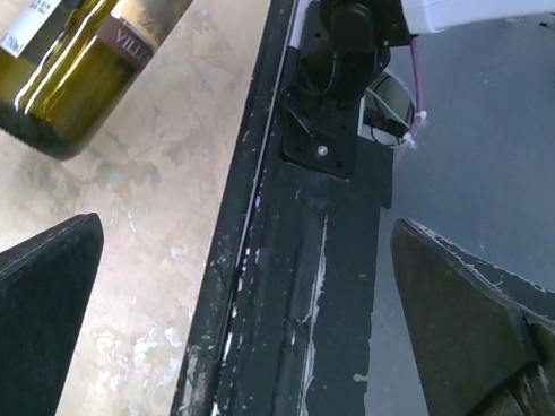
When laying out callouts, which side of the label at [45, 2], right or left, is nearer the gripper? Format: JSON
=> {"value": "right"}
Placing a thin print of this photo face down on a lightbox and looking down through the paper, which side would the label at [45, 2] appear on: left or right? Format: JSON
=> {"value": "right"}
